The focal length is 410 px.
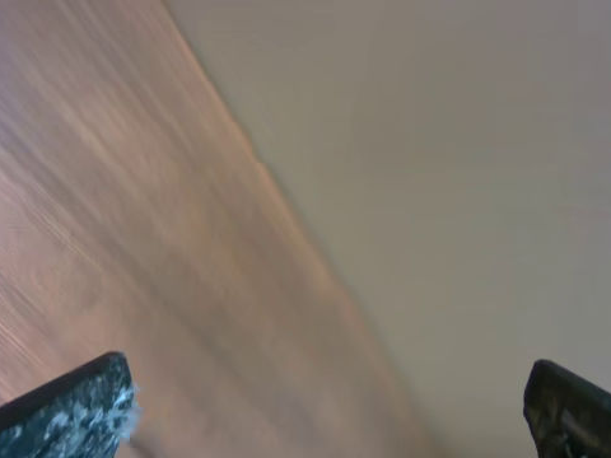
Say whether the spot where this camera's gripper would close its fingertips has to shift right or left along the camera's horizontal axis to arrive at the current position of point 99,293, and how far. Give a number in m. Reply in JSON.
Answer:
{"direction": "left", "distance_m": 0.181}

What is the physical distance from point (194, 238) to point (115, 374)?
0.373 m

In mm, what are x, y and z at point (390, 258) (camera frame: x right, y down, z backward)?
(126, 44, -603)

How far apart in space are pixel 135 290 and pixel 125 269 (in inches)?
0.86

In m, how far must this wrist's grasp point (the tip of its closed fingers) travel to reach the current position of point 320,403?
0.488

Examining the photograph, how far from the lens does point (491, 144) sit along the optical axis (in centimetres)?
45.0

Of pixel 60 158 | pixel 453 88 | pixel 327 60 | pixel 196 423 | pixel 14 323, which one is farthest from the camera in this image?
pixel 327 60

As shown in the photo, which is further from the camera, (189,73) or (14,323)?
(189,73)

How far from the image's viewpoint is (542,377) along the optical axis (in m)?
0.085

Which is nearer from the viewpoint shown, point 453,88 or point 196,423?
point 196,423

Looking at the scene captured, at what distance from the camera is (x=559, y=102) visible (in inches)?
15.69

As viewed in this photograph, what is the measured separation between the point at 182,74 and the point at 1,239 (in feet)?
0.908

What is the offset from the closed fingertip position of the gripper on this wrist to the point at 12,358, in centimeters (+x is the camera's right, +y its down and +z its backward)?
(-21.4, 5.8, -21.1)

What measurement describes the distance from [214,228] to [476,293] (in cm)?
37.4

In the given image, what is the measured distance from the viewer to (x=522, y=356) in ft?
2.002

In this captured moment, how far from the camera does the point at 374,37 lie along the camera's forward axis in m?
0.434

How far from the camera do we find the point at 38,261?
0.335 m

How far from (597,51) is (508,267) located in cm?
27.6

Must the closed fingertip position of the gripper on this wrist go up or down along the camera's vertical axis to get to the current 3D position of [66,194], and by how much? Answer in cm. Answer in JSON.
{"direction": "up", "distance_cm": 6.4}

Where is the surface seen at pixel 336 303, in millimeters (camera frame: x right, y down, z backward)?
(48, 113, -626)

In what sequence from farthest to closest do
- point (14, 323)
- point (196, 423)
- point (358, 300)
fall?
1. point (358, 300)
2. point (196, 423)
3. point (14, 323)

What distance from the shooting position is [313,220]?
615 mm

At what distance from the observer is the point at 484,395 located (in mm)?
691

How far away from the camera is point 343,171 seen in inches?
21.53

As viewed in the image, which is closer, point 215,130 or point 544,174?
point 544,174

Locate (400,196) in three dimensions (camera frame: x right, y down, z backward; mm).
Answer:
(125, -43, -536)

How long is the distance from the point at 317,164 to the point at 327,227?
0.102 metres
